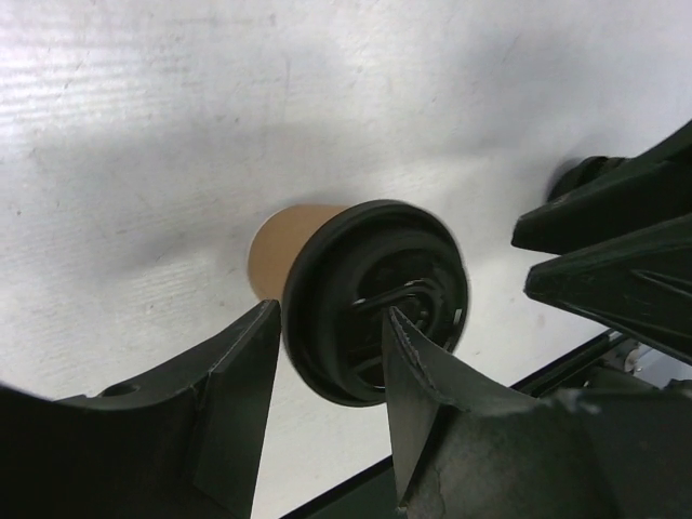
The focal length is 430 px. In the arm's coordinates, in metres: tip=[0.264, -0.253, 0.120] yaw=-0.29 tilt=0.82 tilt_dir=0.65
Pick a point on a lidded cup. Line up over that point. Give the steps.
Lidded cup: pixel (374, 297)
Where the gripper would land: (323, 309)
Gap right in the picture: about 0.021 m
Gap up in the picture: about 0.001 m
Picture right, in the arm's axes = (cos(yaw), sin(yaw)) = (cos(-0.29), sin(-0.29)) = (0.958, -0.286)
Picture up, in the arm's axes = (-sin(yaw), cos(yaw)) = (0.286, 0.958)
Move = gap right * picture right + gap up * picture up = 0.021 * (0.958, -0.286) + 0.001 * (0.286, 0.958) = (0.020, -0.005) m
Target = tip + move = (0.264, -0.253) + (0.020, -0.005) = (0.284, -0.258) m
Length of the move = sqrt(0.020^2 + (-0.005)^2) = 0.021 m
Lined up to begin with (within 0.02 m)? 0.021 >= 0.02, so no
